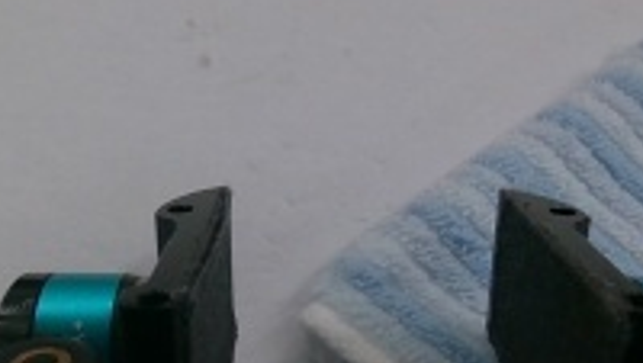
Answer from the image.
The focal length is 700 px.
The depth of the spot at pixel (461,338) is 0.101 metres.
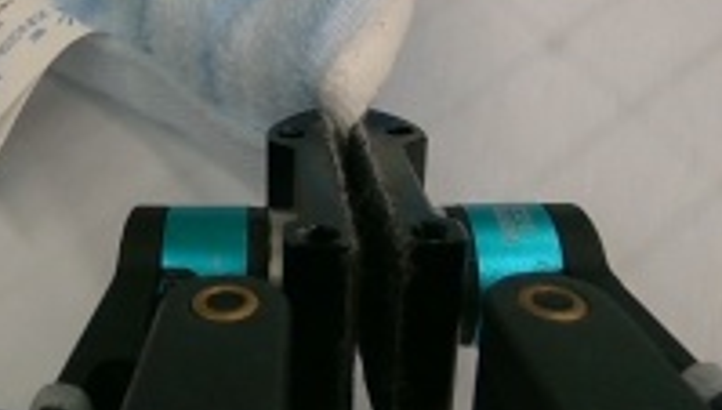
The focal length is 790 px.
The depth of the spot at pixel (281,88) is 0.122 metres.
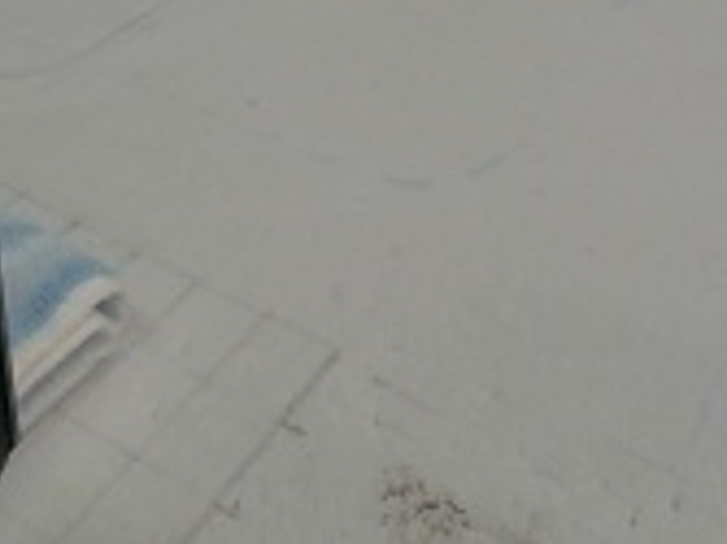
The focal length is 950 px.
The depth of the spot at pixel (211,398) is 0.203 metres.
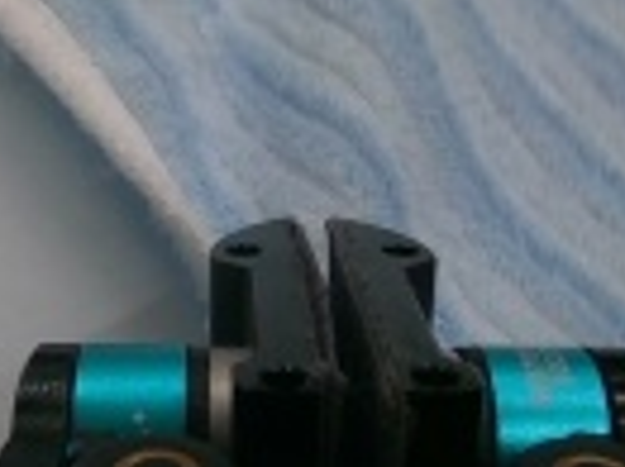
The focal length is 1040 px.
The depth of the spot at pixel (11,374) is 0.113 metres.
